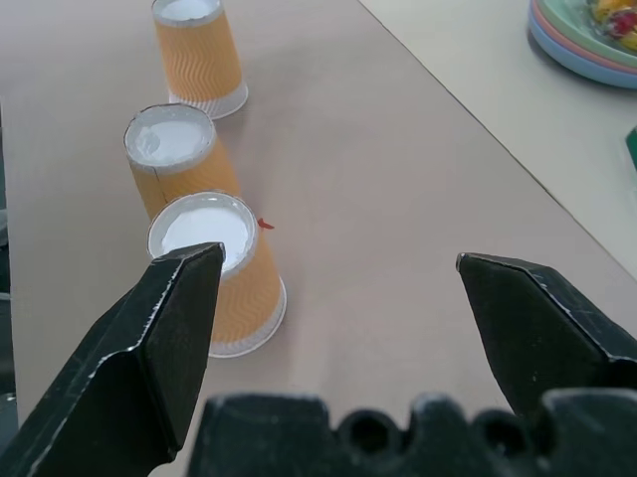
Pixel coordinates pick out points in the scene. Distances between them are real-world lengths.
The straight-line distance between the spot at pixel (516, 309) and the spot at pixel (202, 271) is 2.6 inches.
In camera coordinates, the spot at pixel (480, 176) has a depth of 13.0 inches.
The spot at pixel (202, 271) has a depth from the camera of 3.3 inches.
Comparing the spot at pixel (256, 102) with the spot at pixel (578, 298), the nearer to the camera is the spot at pixel (578, 298).
